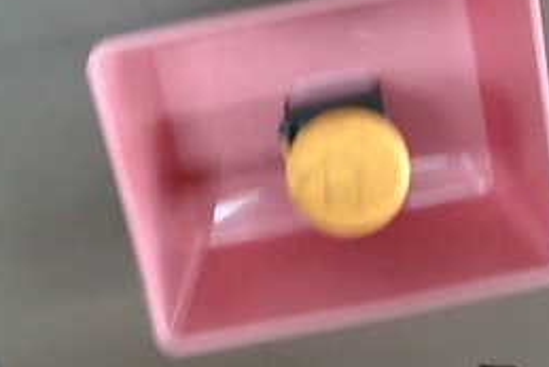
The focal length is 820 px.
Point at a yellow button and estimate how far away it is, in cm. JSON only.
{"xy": [346, 168], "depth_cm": 25.8}
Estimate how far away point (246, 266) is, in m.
0.322
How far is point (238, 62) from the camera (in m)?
0.331
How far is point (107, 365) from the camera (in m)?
0.356
